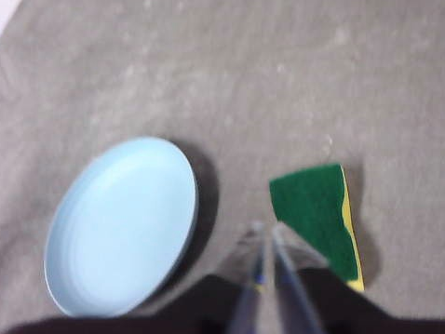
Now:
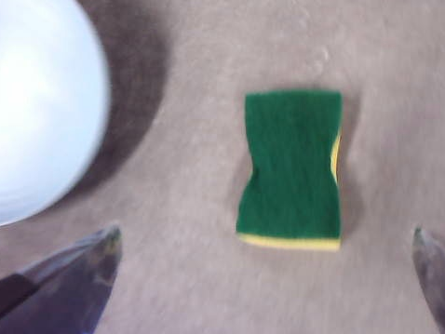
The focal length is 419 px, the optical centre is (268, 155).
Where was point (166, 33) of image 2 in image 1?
[211, 152]
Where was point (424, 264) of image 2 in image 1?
on the gripper
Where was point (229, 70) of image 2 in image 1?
[259, 168]
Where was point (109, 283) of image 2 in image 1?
on the gripper
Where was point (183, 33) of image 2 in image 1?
[223, 149]
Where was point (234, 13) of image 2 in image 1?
[258, 127]
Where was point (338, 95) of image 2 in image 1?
[338, 165]
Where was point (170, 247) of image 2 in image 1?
hidden
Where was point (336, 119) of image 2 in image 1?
[340, 183]
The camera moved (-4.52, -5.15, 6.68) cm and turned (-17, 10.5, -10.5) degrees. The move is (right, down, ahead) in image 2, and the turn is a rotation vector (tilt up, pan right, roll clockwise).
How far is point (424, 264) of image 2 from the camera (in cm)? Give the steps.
Match in image 1: it moves with the camera, so can't triangulate
Depth by eye ≈ 12.4 cm
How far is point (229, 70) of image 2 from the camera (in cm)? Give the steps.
Match in image 1: (259, 168)
Lens distortion: small
With the camera's turn undone = (259, 168) rotated by (17, -10.5, 10.5) degrees = (189, 31)
Disparity in x = 189 - 229 = -40 px
Pixels from centre = 189 - 268 = -79 px
Depth = (focal length * move right - pixels from centre * move ahead) / disparity = (419 * (-4.52) - (-79) * 6.68) / (-40) = (-1893.88 - (-527.72)) / (-40) = -1366.16 / (-40) = 34.2 cm
